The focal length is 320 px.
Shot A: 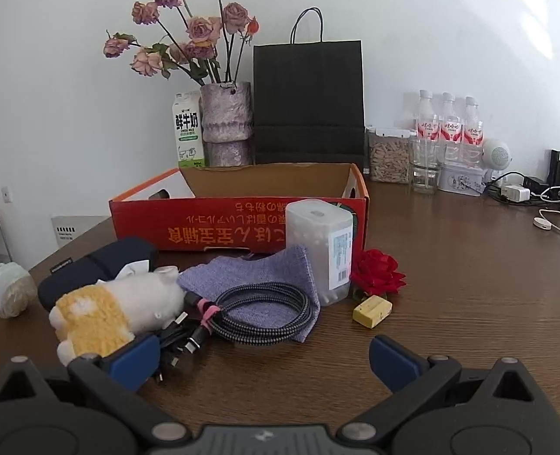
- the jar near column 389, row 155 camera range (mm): 698
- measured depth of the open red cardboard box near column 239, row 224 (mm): 376
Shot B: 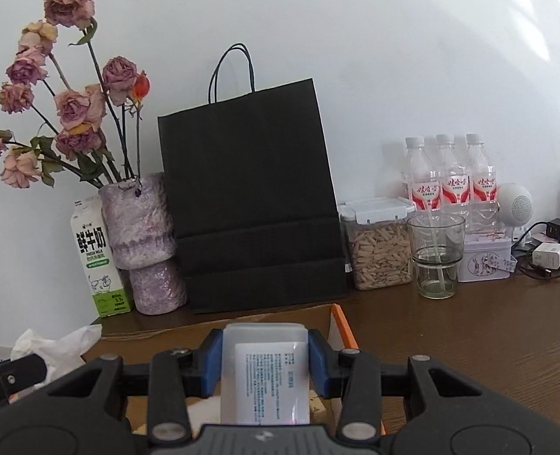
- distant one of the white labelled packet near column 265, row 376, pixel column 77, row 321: pixel column 77, row 321
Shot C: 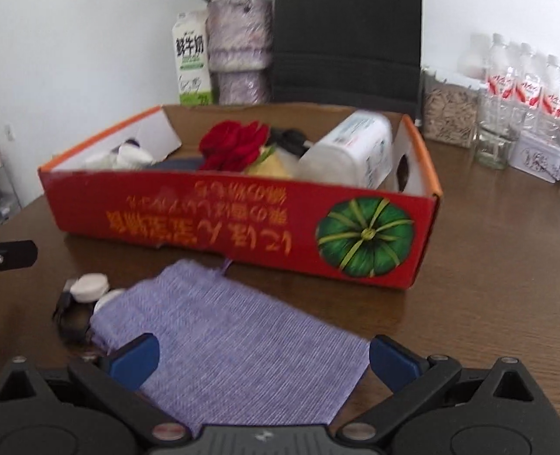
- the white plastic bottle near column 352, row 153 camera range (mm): 237
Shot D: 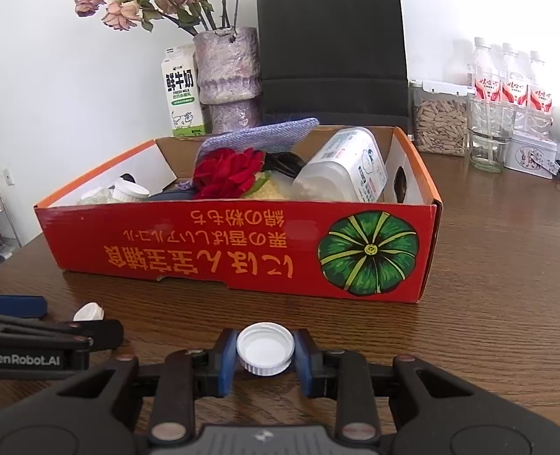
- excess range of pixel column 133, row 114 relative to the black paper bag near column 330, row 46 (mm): 307
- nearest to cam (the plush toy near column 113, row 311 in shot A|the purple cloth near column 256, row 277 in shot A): plush toy
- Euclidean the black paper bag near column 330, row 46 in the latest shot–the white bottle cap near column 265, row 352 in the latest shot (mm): 515
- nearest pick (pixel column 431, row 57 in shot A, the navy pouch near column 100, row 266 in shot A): navy pouch near column 100, row 266 in shot A
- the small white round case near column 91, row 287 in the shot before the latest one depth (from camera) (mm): 197
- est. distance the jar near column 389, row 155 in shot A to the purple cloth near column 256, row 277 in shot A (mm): 501
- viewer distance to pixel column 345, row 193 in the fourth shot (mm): 234
